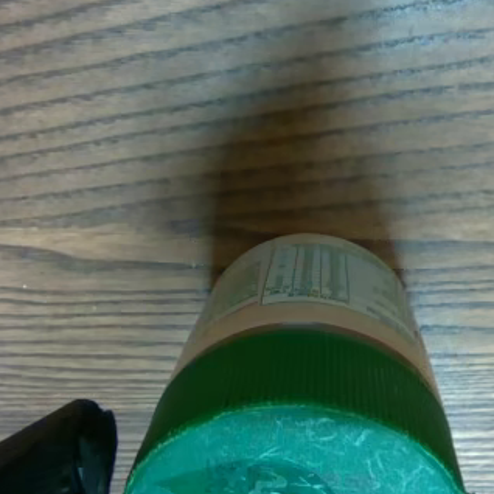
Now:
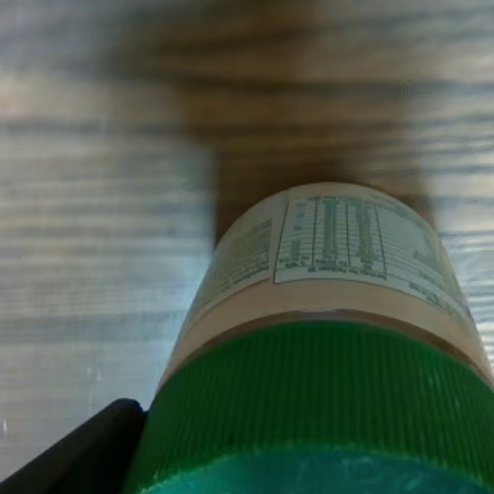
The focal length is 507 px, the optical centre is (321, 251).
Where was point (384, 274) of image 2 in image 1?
moved
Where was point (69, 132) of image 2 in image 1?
[166, 271]
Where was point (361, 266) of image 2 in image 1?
moved
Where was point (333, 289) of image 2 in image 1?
moved
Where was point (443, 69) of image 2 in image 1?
[448, 232]
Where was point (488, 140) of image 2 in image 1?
[487, 283]
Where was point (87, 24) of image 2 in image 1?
[190, 198]
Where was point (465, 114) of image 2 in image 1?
[467, 264]
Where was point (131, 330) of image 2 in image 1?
hidden
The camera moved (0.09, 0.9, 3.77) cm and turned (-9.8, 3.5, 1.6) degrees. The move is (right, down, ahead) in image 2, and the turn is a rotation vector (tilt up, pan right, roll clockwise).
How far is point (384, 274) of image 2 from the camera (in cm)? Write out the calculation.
Match in image 1: it moved, so can't triangulate
Estimated depth ≈ 9.1 cm
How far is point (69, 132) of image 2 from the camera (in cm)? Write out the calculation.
Match in image 1: (166, 271)
Lens distortion: small
Corrected for the turn = (166, 271) rotated by (9.8, -3.5, -1.6) degrees = (130, 188)
Parallax in x = 130 − 69 = 61 px
Pixels from centre = 130 − 321 = -191 px
Depth = (focal length × move right − pixels from centre × move ahead) / parallax = (507 × 0.09 − (-191) × 3.77) / 61 = (45.63 − (-720.07)) / 61 = 765.7 / 61 = 12.6 cm
